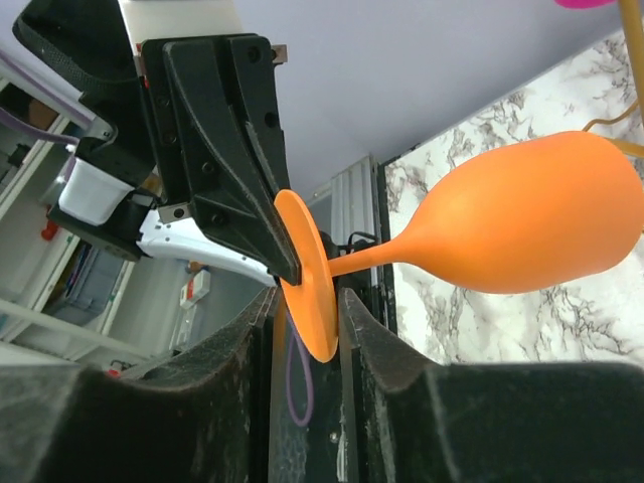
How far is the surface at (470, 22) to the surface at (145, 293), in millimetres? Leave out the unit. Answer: 2166
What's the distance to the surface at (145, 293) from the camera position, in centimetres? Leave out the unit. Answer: 223.2
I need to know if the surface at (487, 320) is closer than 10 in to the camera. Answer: no
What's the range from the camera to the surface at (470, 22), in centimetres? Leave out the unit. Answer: 54.4
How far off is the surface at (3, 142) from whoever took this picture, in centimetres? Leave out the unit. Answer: 203.2
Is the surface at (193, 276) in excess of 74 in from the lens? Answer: no
